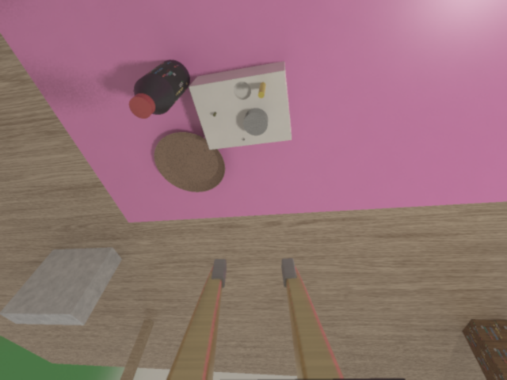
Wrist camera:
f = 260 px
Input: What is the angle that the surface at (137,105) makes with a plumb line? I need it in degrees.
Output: 90
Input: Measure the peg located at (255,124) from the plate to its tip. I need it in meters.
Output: 0.02
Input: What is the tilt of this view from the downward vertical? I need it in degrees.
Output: 40
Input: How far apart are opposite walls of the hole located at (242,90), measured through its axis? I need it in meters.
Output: 0.03
